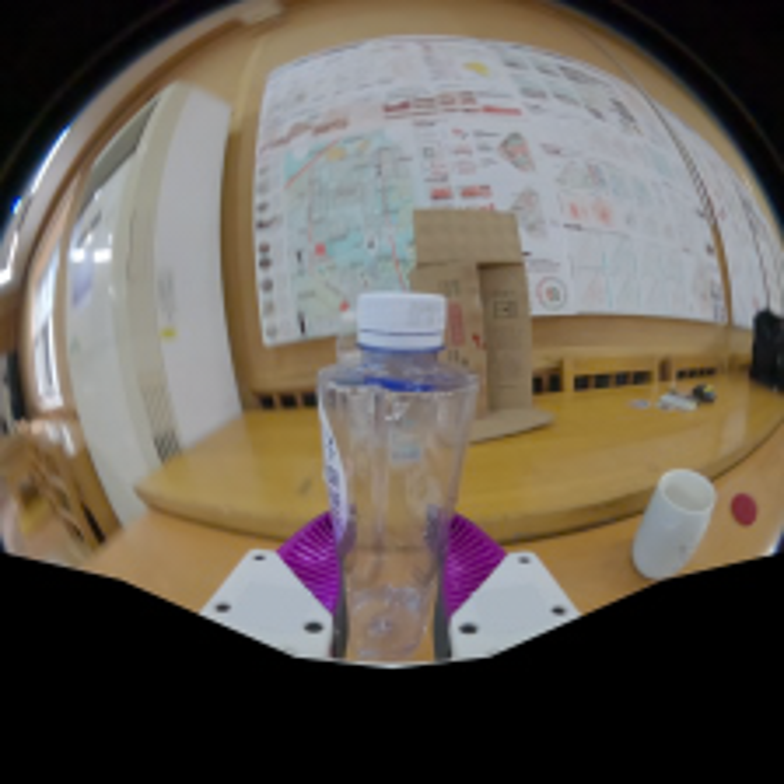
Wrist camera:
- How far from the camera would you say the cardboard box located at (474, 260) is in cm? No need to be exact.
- 50 cm
